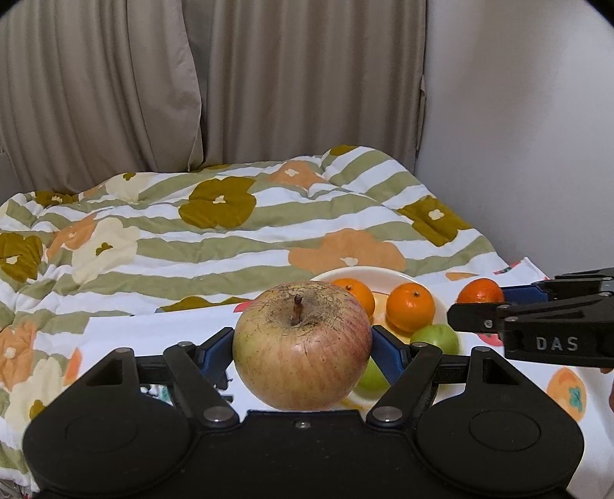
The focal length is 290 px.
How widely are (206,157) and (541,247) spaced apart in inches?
51.01

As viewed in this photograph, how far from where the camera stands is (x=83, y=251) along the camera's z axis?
689mm

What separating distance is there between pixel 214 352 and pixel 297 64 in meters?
1.229

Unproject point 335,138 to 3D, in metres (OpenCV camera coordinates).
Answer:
(0.151, -0.595, 1.237)

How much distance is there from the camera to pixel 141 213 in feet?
2.696

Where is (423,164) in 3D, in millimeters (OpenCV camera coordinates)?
(596, -504, 1268)

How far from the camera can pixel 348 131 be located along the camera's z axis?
123.0cm

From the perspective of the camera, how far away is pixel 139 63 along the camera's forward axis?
748 millimetres

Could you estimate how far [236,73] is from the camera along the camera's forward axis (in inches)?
37.45

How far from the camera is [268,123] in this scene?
1.141m

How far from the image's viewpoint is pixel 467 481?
0.035 m

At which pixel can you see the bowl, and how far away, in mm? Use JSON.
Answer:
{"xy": [368, 273], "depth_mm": 348}

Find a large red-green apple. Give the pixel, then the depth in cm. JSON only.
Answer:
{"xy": [302, 344], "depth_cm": 11.2}

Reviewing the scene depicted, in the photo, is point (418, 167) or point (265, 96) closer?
point (265, 96)

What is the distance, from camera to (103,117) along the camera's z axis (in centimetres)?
86.0

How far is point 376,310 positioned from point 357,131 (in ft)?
3.798

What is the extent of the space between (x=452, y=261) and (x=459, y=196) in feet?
1.849

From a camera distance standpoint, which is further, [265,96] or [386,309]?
[265,96]

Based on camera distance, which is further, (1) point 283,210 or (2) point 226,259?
(1) point 283,210
